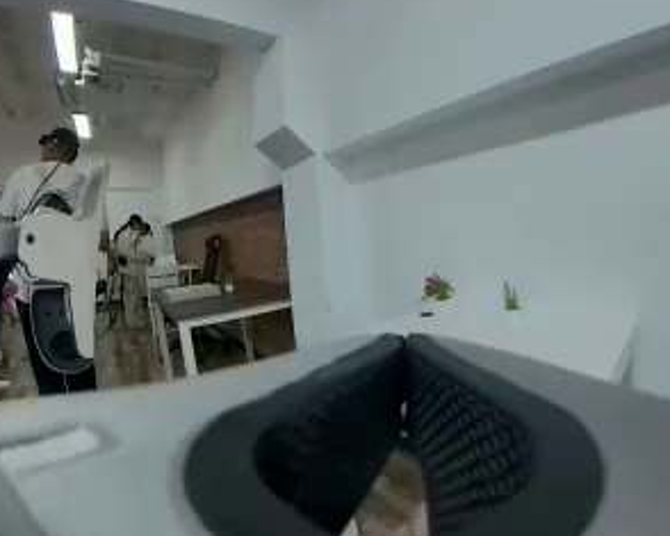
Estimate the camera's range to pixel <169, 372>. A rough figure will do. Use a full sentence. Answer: The depth of pixel <169, 372> is 2.9 m.
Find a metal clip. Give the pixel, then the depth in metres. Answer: There isn't a metal clip in this view.
